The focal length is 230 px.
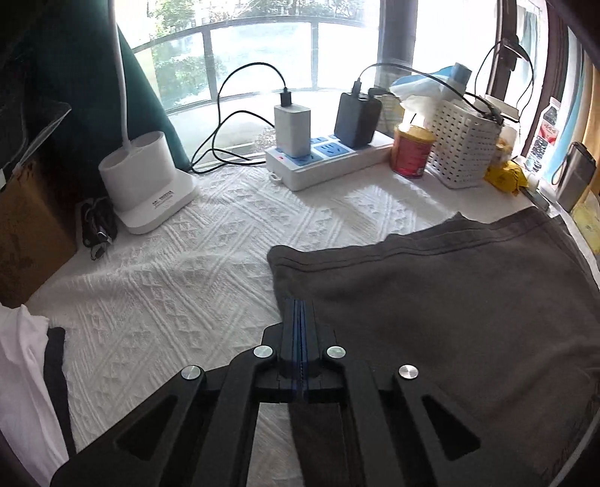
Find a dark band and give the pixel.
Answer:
[56,369]

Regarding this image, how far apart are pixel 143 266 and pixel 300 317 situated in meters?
0.15

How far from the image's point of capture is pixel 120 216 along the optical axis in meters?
0.21

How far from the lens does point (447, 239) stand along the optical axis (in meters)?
0.20

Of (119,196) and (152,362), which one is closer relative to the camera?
(152,362)

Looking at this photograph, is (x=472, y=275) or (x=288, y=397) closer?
(x=288, y=397)

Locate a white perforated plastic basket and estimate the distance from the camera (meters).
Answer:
(463, 150), 0.218 meters

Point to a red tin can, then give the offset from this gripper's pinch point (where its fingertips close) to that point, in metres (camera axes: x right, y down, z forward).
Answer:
(411, 152), offset (0.145, -0.157, 0.120)

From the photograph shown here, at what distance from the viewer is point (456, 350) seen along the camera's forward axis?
12.8 centimetres

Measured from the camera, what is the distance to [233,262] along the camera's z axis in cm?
18.5

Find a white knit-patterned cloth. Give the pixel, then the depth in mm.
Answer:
[180,270], 174 mm

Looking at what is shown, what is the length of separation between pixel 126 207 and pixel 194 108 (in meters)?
1.54

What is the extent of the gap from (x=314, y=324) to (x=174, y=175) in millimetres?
257

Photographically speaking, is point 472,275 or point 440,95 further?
point 440,95

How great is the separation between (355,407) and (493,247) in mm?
248

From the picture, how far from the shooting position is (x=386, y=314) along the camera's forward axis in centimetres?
14.8

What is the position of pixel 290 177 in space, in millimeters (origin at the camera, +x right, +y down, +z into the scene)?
(-8, -76, 241)

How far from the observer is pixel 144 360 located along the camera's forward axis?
0.13 metres

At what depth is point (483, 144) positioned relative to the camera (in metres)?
0.21

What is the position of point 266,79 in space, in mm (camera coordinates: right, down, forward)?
(-230, -1251, 1368)

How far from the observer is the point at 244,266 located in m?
0.18
